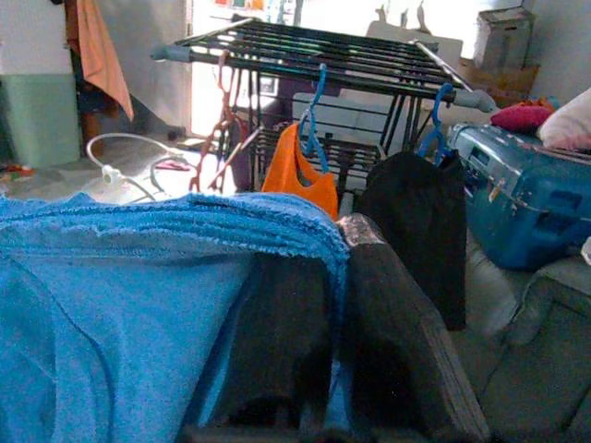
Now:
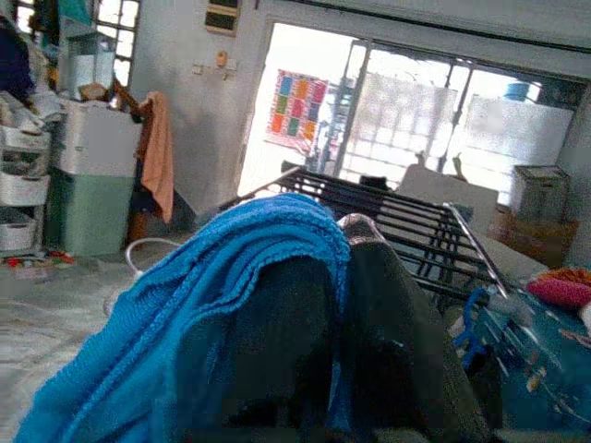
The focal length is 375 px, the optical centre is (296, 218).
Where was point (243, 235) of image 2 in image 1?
moved
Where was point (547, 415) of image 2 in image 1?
[503, 214]
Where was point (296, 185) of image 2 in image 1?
[251, 39]
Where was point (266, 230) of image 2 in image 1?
moved
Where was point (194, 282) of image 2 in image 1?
moved
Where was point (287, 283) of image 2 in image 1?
on the gripper
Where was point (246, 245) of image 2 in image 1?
moved
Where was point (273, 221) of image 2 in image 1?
moved
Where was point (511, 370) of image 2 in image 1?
[475, 191]
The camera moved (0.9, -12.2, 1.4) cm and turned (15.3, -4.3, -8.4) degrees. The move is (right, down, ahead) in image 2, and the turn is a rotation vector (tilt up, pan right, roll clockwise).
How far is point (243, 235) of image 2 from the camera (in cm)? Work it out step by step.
Match in image 1: it moved, so can't triangulate
Estimated depth ~ 7.3 cm
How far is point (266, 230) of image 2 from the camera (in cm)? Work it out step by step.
Match in image 1: it moved, so can't triangulate
Estimated depth ~ 7.3 cm
